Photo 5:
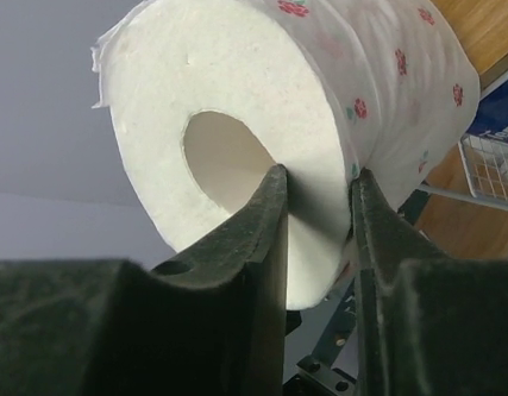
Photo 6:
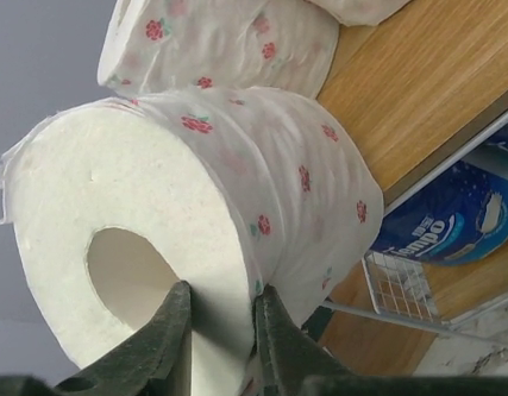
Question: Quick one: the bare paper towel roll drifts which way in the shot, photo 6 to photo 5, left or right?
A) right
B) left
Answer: A

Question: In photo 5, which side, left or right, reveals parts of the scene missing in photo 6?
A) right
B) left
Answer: B

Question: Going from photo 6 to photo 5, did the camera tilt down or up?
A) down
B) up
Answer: A

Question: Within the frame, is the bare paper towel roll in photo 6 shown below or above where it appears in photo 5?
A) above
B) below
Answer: B

